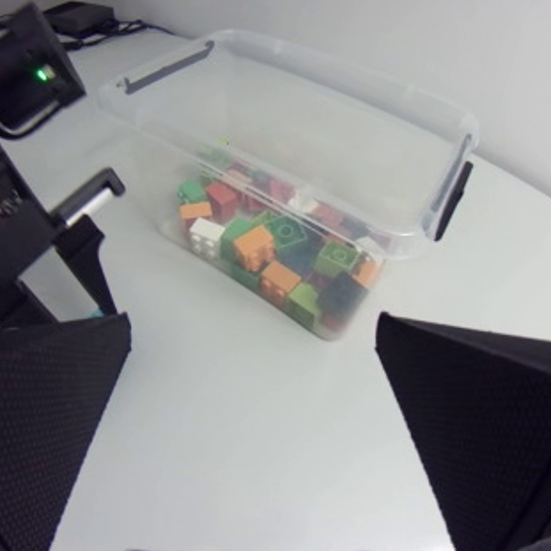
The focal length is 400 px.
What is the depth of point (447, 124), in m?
0.316
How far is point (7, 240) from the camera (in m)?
0.212
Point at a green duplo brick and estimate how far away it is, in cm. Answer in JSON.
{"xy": [335, 259], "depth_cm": 26.3}
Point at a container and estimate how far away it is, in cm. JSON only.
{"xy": [300, 153], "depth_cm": 43.0}
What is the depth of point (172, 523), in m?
0.232
